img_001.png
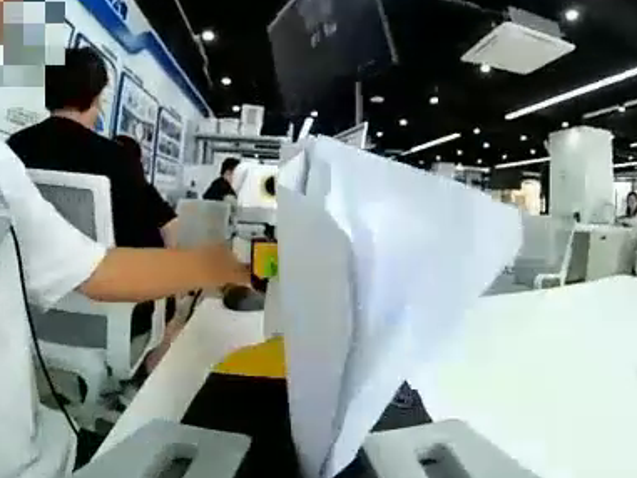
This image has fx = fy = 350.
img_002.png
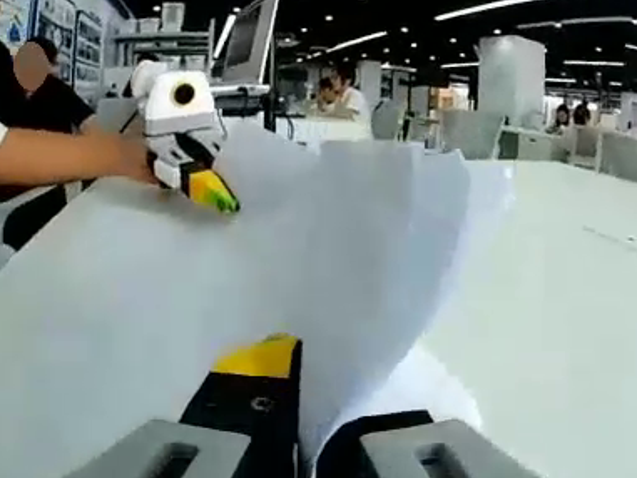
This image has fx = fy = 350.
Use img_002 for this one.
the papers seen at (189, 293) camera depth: 0.2 m.
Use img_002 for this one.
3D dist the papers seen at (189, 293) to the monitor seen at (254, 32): 0.8 m.
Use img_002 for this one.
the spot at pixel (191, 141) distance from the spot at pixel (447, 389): 0.3 m.
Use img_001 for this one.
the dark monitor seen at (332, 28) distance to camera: 0.8 m.
